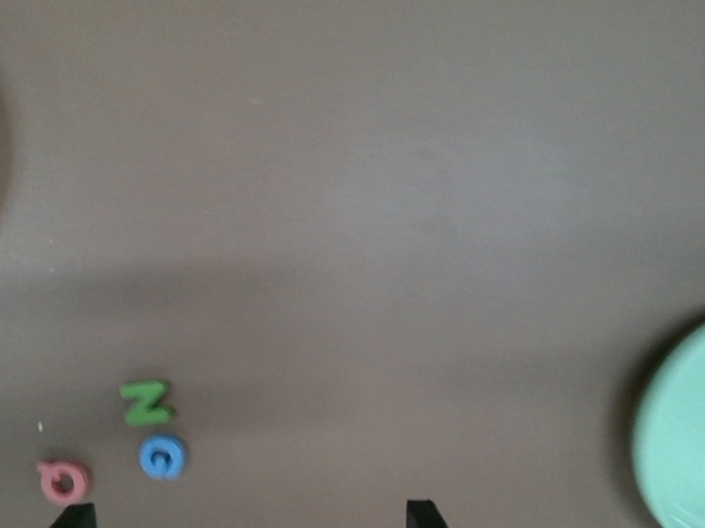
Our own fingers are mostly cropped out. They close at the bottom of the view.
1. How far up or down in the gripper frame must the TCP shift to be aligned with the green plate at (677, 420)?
down 0.037 meters
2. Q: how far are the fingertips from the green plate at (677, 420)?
0.360 meters
